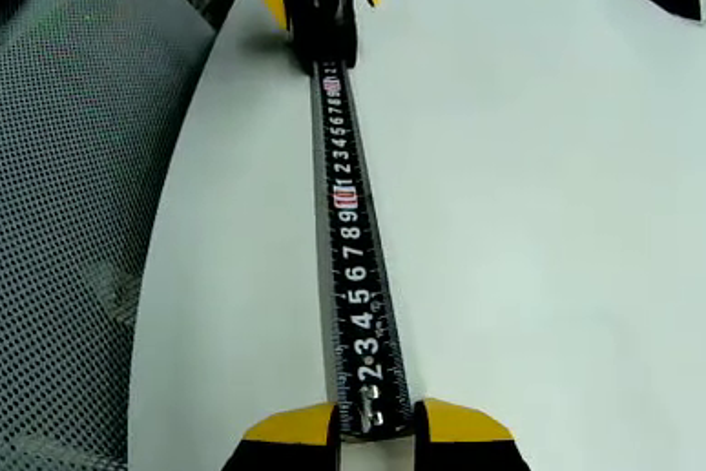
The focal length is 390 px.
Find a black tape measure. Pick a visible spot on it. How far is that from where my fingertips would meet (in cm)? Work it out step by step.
Where the fingertips would meet: pixel (388, 387), depth ≈ 12.5 cm
Black tape measure: pixel (371, 391), depth ≈ 11.9 cm
Forward = object depth - fingertip depth = 11.9 - 12.5 = -0.6 cm
Right of the fingertips ≈ -0.6 cm
Down from the fingertips ≈ -0.2 cm
Total distance = √(forward² + right² + down²) = √((-0.6)² + (-0.6)² + (-0.2)²) = 0.9 cm
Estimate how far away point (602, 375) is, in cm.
12.4
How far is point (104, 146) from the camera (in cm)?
20.7
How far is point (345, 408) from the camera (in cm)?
11.4
